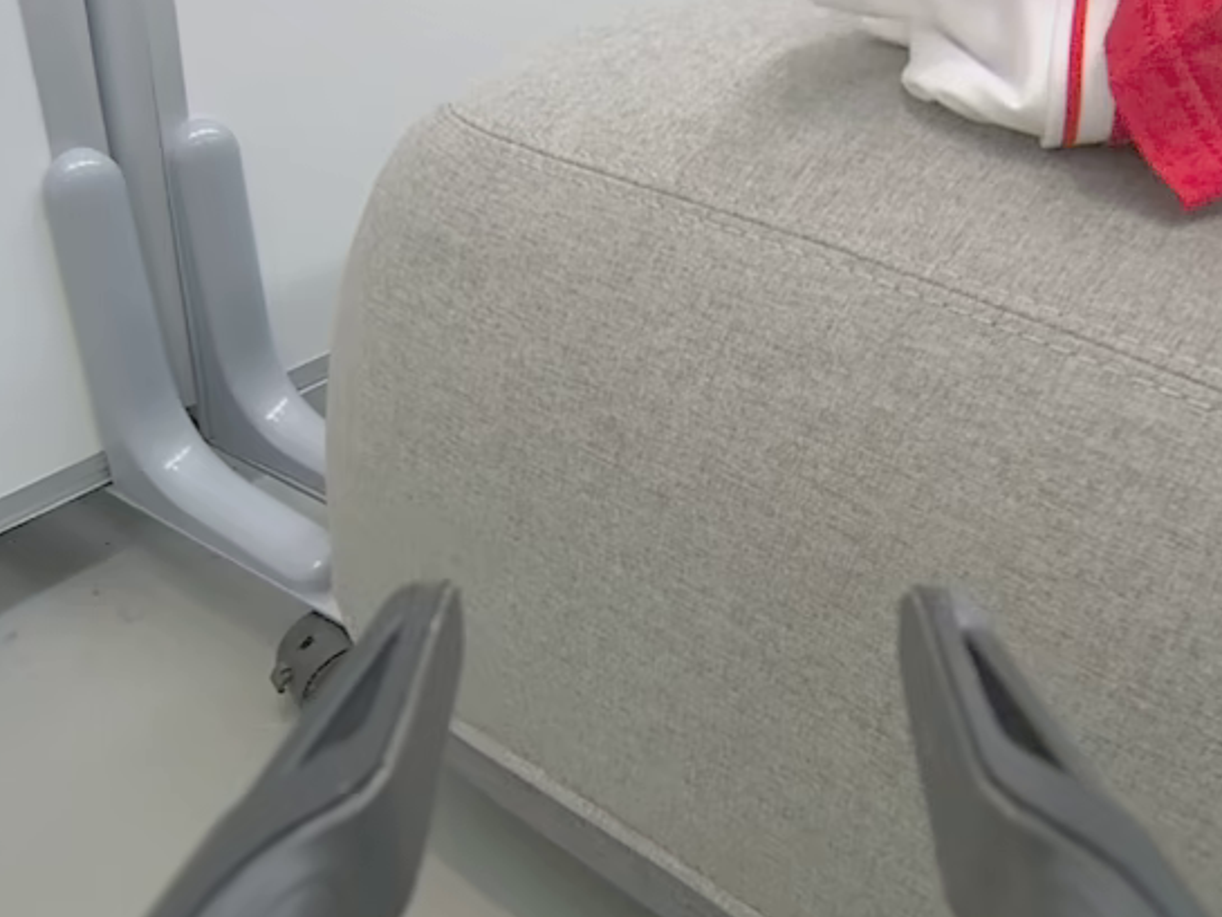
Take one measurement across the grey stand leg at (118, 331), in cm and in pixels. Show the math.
Real size: about 19.8 cm
Edges: (45, 202), (255, 573)
Apparent size = sqrt((255 - 45)^2 + (573 - 202)^2) = 426 px
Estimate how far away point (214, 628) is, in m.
0.597
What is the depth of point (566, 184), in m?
0.316
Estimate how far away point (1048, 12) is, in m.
0.276
